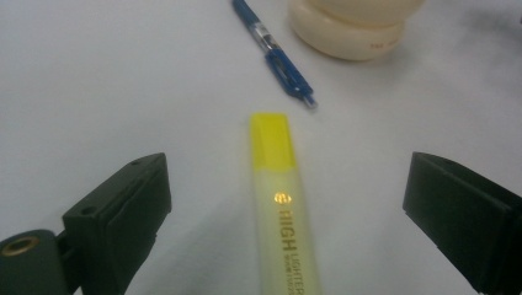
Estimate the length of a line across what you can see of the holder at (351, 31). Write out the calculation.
Real span ≈ 8.8 cm
Edges: (293, 30), (403, 30)
Span in pixels = 403 − 293 = 110 px
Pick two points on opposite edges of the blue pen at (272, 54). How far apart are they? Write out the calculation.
Real span ≈ 1.5 cm
Edges: (265, 60), (281, 48)
Span in pixels = √((281 − 265)² + (60 − 48)²) = 20 px
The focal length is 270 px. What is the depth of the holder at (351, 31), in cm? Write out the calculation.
Distance from the camera = focal length × real span ÷ span in pixels = 270 × 8.8 ÷ 110 = 21.6 cm
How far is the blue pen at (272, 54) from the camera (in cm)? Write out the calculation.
Distance from the camera = focal length × real span ÷ span in pixels = 270 × 1.5 ÷ 20 = 20.2 cm
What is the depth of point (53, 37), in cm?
19.3
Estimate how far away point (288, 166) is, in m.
0.147
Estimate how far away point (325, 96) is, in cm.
19.9
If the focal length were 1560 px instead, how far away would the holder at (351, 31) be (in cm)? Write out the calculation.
Distance from the camera = focal length × real span ÷ span in pixels = 1560 × 8.8 ÷ 110 = 124.8 cm
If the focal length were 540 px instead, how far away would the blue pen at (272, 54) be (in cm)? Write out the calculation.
Distance from the camera = focal length × real span ÷ span in pixels = 540 × 1.5 ÷ 20 = 40.5 cm
